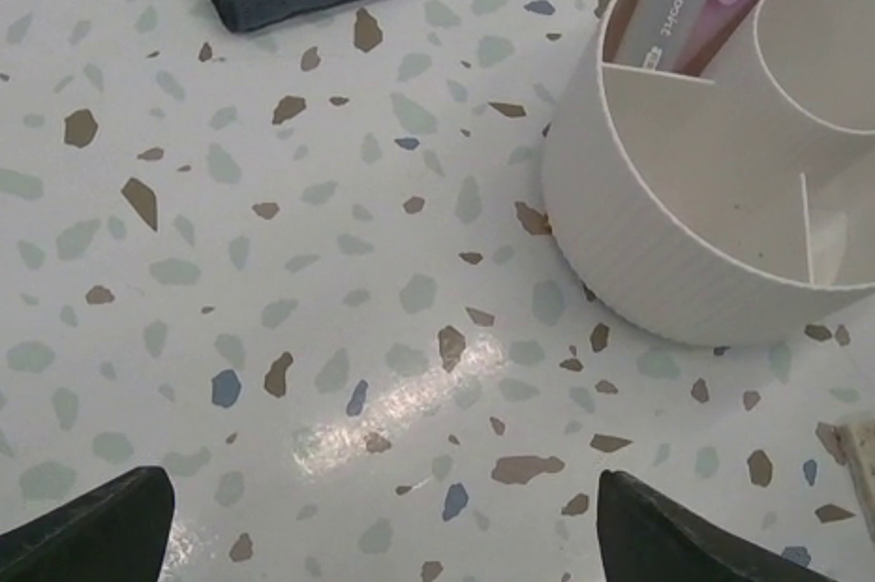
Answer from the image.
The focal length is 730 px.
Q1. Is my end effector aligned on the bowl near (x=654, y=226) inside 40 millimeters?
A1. No

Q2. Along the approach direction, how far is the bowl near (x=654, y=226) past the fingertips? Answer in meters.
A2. Approximately 0.117 meters.

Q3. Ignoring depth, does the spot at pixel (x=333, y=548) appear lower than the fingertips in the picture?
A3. Yes.

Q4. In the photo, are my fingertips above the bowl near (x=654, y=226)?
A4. No.

